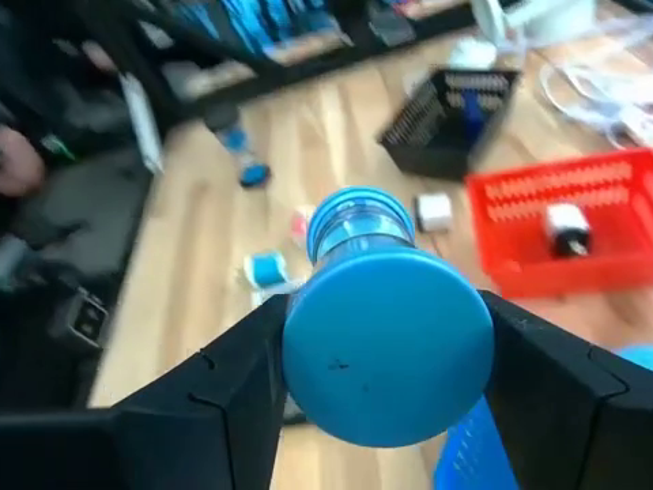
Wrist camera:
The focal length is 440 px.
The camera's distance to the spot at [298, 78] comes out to 0.74 m.
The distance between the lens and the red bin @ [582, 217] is 0.36 m.
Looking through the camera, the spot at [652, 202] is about 0.35 m away.
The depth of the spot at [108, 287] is 0.55 m.
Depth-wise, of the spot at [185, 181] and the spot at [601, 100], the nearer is the spot at [601, 100].
